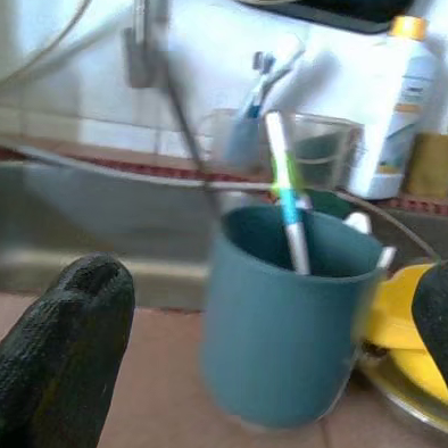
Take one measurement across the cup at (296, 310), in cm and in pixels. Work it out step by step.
Physical size: about 7.1 cm
Opposite edges: (209, 280), (357, 332)
Apparent size = sqrt((357 - 209)^2 + (332 - 280)^2) = 157 px
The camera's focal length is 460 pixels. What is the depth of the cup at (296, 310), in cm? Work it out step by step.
Depth = focal length * physical size / apparent size = 460 * 7.1 / 157 = 20.8 cm
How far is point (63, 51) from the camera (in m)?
0.59
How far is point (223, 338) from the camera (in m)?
0.22
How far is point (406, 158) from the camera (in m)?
0.62
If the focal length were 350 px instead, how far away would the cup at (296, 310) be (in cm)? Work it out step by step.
Depth = focal length * physical size / apparent size = 350 * 7.1 / 157 = 15.8 cm
